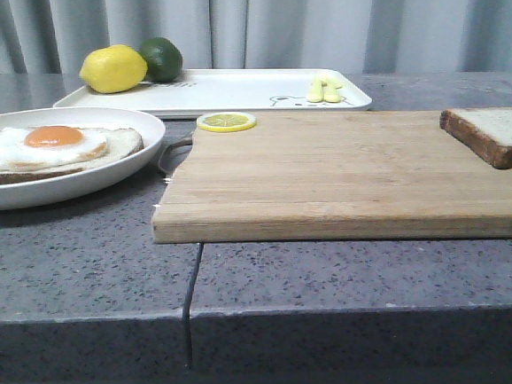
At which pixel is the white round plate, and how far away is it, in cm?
(27, 192), 26.9 cm
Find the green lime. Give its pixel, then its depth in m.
(165, 60), 0.651 m
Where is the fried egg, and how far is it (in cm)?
(35, 146), 33.2 cm
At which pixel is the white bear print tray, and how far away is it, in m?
(309, 94), 0.567 m
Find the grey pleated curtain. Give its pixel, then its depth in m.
(479, 23), 0.869 m
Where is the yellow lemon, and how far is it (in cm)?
(112, 68), 58.6 cm
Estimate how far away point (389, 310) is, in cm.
21.0
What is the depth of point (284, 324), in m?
0.210
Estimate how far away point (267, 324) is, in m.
0.209
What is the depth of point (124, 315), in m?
0.204
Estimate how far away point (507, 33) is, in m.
0.822
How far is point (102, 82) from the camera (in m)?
0.586
